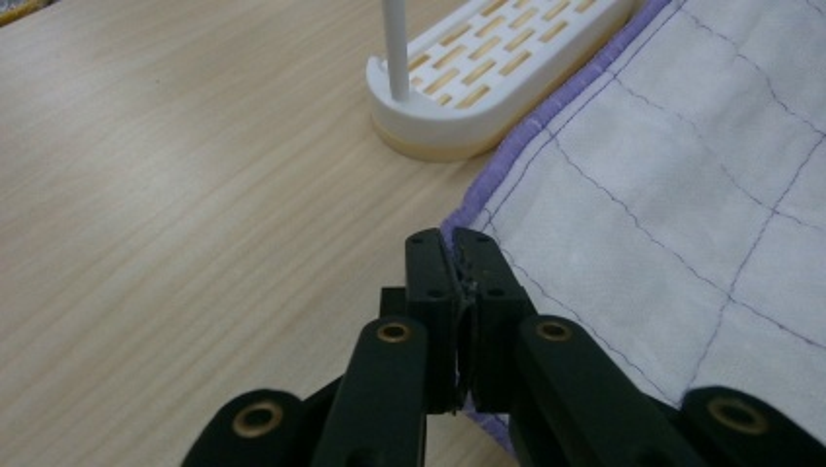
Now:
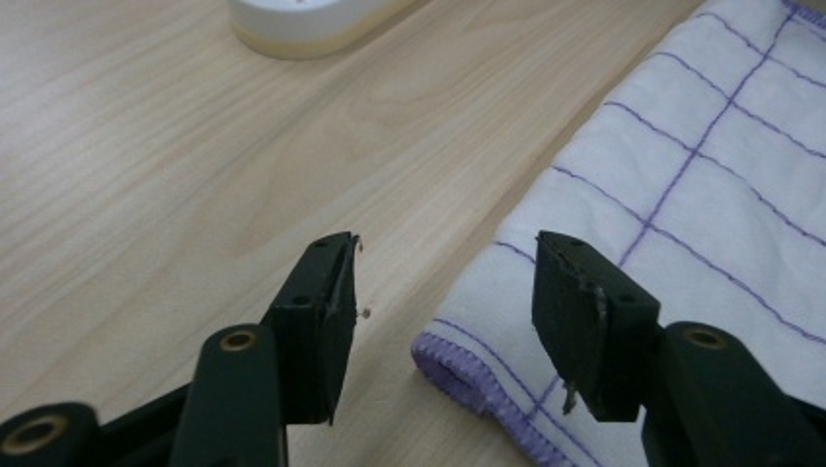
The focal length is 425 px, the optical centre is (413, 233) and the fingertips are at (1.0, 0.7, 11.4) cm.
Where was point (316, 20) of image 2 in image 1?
[473, 124]
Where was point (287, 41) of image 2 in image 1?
[439, 146]
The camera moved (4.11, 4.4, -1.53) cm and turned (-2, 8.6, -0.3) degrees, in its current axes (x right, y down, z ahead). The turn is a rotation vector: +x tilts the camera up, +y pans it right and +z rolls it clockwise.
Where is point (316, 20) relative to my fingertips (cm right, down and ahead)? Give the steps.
Same point in image 1: (473, 124)
Lens distortion: small
Without the rotation = (473, 124) rotated by (2, -8.6, 0.3) degrees = (410, 109)
Parallax in x = 410 − 316 = 94 px
Pixels from centre = 410 − 413 = -3 px
Depth = (focal length × move right − pixels from centre × move ahead) / parallax = (425 × 4.11 − (-3) × (-1.53)) / 94 = (1746.75 − 4.59) / 94 = 1742.16 / 94 = 18.5 cm
Right of the camera = (x − centre x) × depth / focal length = (316 − 413) × 18.5 / 425 = -4.2 cm
Down from the camera = (y − centre y) × depth / focal length = (20 − 233) × 18.5 / 425 = -9.3 cm
From the fingertips = (right, down, depth) − fingertips = (-4.2, -9.3, 18.5) − (1.0, 0.7, 11.4) = (-5.2, -10.0, 7.1) cm
Would the fingertips close on that exact spot? no
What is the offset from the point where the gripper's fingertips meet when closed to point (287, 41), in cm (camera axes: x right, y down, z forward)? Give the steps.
Same point in image 1: (439, 146)
Lens distortion: small
Without the rotation = (439, 146) rotated by (2, -8.6, 0.3) degrees = (376, 130)
Parallax in x = 376 − 287 = 89 px
Pixels from centre = 376 − 413 = -37 px
Depth = (focal length × move right − pixels from centre × move ahead) / parallax = (425 × 4.11 − (-37) × (-1.53)) / 89 = (1746.75 − 56.61) / 89 = 1690.14 / 89 = 19.0 cm
Right of the camera = (x − centre x) × depth / focal length = (287 − 413) × 19.0 / 425 = -5.6 cm
Down from the camera = (y − centre y) × depth / focal length = (41 − 233) × 19.0 / 425 = -8.6 cm
From the fingertips = (right, down, depth) − fingertips = (-5.6, -8.6, 19.0) − (1.0, 0.7, 11.4) = (-6.6, -9.3, 7.6) cm
Would the fingertips close on that exact spot? no
